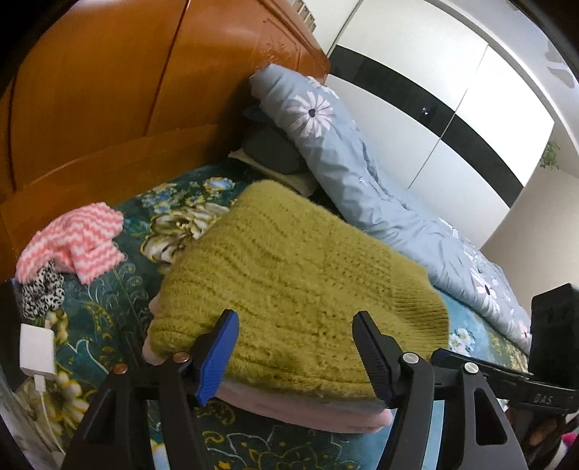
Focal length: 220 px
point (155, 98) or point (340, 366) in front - point (340, 366)
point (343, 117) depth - 58.6 centimeters
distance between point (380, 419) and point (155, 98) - 57.9 centimeters
